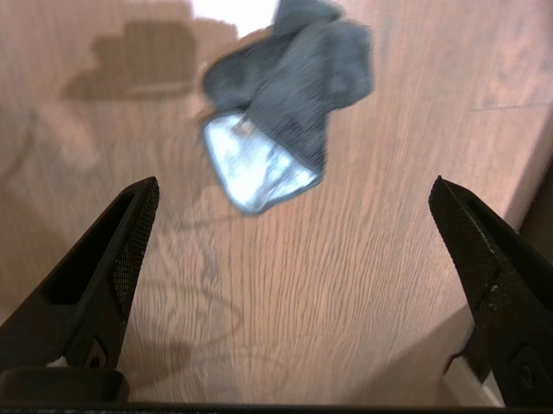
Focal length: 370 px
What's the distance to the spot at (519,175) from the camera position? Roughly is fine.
Roughly 414 mm
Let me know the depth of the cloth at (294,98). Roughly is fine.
Roughly 257 mm
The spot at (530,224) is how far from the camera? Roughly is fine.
Roughly 448 mm
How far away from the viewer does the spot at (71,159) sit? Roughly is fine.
Roughly 290 mm
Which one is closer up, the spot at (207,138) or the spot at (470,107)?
The spot at (207,138)
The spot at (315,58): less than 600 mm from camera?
Yes
